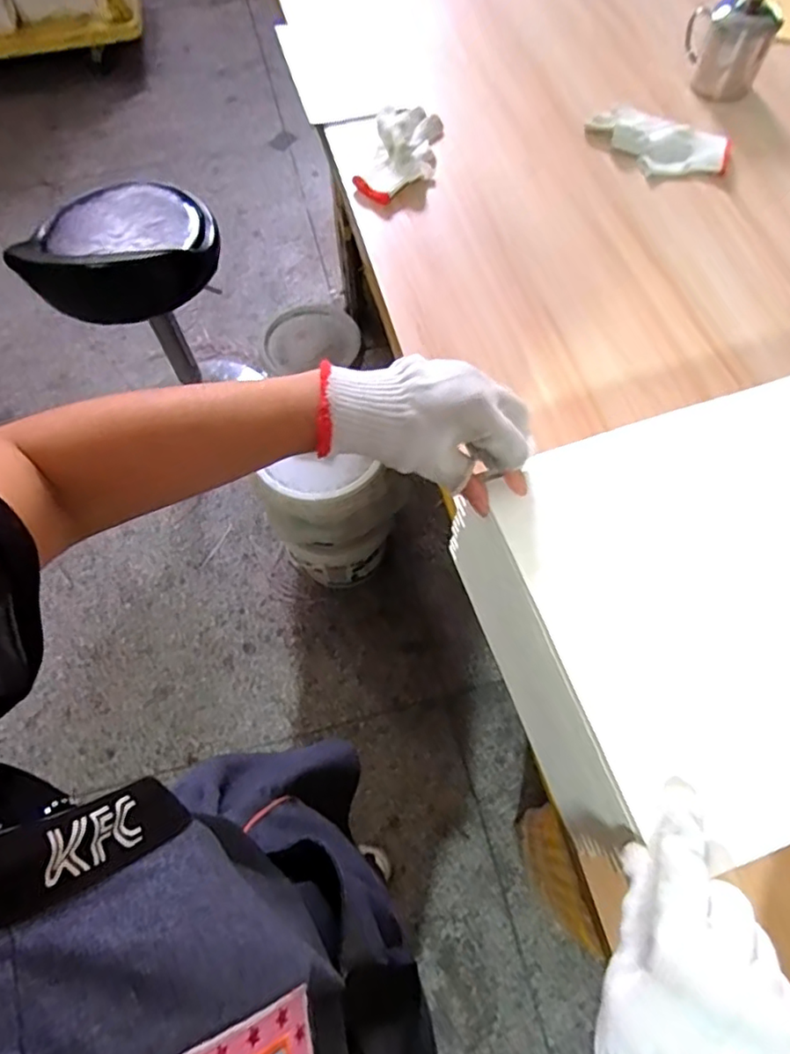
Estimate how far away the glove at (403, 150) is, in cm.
82.6
